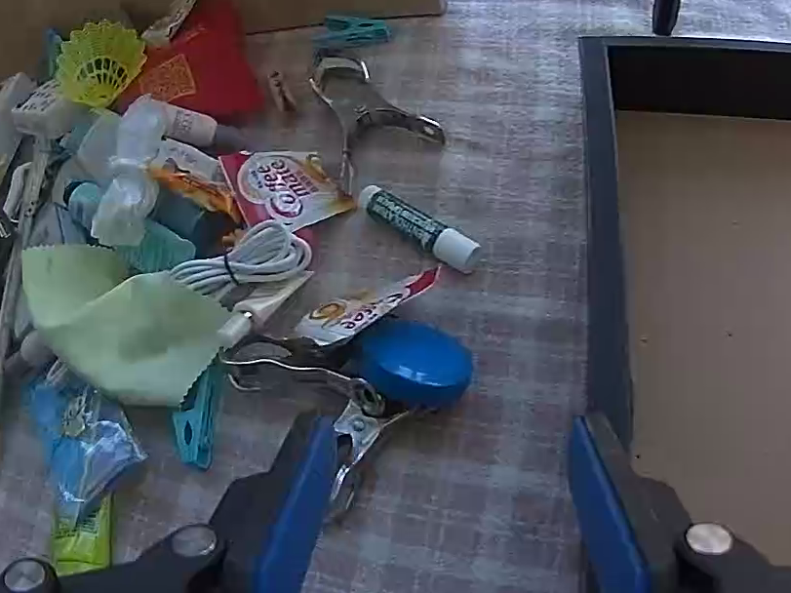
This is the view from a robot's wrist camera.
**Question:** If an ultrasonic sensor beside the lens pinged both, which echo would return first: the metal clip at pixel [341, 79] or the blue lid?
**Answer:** the blue lid

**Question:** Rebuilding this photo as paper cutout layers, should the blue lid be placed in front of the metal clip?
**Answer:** yes

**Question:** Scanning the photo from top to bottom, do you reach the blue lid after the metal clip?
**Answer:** yes

